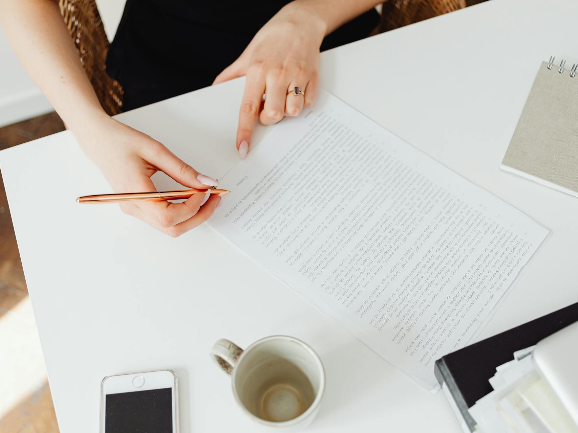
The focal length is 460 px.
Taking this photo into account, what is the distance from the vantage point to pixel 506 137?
68 cm

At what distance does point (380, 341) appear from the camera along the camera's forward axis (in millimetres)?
540

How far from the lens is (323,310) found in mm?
559

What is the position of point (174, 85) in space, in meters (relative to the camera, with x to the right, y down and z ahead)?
(-0.23, -0.27, 0.94)

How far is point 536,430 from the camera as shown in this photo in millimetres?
415

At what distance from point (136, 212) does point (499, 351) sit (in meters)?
0.46

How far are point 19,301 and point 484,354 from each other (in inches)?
51.1

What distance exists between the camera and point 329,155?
0.67 m

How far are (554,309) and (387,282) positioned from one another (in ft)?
0.66

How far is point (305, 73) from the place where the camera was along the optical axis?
722 millimetres

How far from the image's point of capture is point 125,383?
20.6 inches

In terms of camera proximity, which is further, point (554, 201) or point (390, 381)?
point (554, 201)

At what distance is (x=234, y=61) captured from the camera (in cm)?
95

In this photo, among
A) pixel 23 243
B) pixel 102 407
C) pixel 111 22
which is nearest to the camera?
pixel 102 407

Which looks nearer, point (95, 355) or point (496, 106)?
point (95, 355)

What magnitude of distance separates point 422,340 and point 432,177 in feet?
0.77

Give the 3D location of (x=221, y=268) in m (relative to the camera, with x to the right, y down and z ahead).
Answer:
(-0.09, 0.07, 0.59)

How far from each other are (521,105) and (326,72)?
0.31m

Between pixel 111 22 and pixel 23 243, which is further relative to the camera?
pixel 111 22

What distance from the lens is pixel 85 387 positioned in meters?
0.53

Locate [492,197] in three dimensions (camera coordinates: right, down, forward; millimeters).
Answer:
(280, -26, 636)

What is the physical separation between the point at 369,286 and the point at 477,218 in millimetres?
181

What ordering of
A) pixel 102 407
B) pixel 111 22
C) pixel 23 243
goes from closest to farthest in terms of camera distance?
pixel 102 407, pixel 23 243, pixel 111 22
